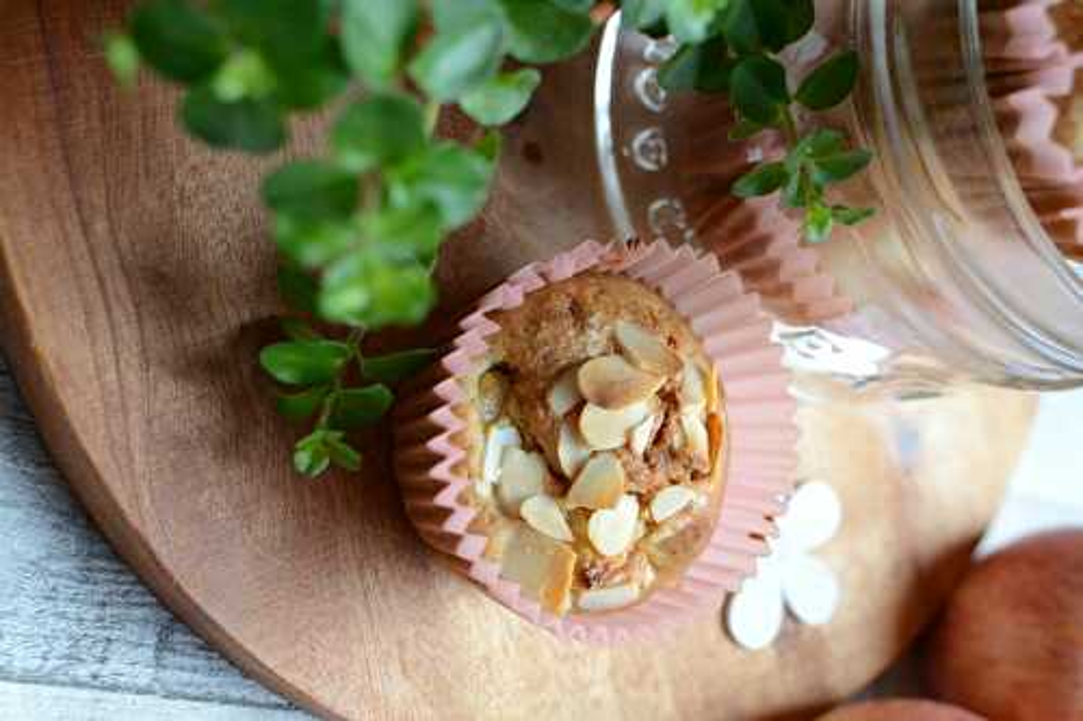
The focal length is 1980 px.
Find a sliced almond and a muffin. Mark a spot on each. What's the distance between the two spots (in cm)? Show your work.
Sliced almond: at (540, 568), depth ~ 33.2 cm
Muffin: at (603, 440), depth ~ 33.0 cm
Difference across the image ~ 2.4 cm
Depth difference = 33.2 - 33.0 = 0.2 cm
Straight-line distance = sqrt(difference across the image**2 + depth difference**2) = sqrt(2.4**2 + 0.2**2) = 2.4 cm
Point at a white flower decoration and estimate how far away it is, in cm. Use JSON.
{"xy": [791, 572], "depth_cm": 39.7}
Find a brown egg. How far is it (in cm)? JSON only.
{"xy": [899, 713], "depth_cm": 38.6}
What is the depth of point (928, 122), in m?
0.324
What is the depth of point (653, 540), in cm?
34.4
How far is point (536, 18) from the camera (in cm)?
27.7
